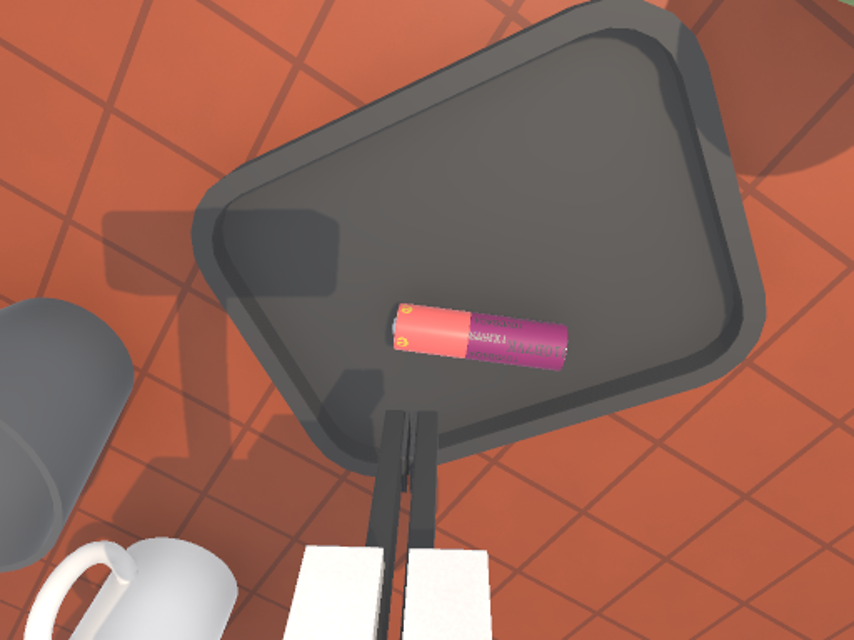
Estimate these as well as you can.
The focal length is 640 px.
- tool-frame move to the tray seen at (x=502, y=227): 2.9 centimeters right; 2.7 centimeters up; 8.2 centimeters forward
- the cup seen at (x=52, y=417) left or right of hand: Left
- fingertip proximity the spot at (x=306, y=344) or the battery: The battery
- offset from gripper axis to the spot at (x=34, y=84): 14.0 centimeters left; 7.5 centimeters up
